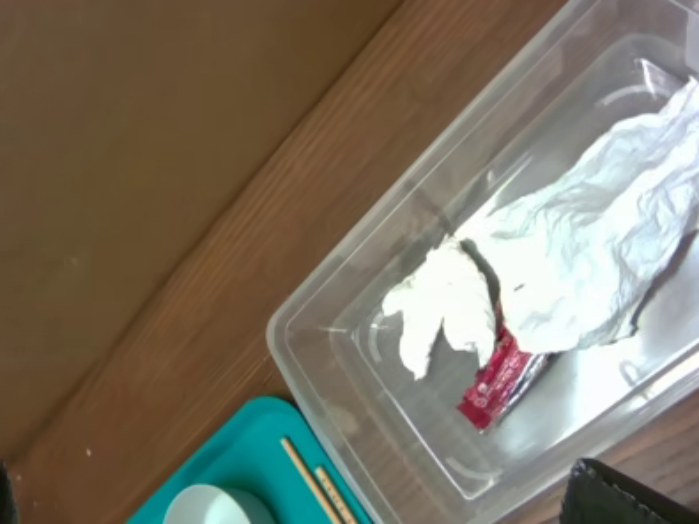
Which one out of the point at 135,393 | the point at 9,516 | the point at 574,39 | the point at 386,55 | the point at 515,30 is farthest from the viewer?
the point at 135,393

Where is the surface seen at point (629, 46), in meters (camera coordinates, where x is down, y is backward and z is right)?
(-0.140, -0.400, 0.181)

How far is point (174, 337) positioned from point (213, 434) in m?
0.12

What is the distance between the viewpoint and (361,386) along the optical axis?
0.48 m

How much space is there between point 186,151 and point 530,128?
282 mm

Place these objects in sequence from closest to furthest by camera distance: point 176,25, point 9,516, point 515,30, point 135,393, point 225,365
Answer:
1. point 9,516
2. point 176,25
3. point 515,30
4. point 225,365
5. point 135,393

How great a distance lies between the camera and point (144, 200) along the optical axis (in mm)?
514

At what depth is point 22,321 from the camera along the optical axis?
537mm

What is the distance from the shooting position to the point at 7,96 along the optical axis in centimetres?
36.5

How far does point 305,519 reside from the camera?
49.2 cm

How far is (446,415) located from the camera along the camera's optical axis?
1.455 ft

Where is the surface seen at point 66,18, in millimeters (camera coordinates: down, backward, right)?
(-156, -352, -181)

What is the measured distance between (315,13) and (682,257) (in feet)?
1.05

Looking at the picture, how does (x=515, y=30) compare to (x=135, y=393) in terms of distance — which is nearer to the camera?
(x=515, y=30)

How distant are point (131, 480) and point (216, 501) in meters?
0.14

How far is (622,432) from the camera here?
375 mm

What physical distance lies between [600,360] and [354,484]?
185 mm

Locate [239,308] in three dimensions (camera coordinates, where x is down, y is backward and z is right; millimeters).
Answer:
(47, -564, -110)

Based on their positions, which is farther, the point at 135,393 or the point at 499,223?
the point at 135,393

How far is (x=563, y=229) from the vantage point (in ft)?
1.21

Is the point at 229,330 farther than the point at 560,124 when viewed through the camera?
Yes

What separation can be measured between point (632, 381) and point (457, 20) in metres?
0.30

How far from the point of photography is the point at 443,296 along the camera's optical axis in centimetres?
42.7
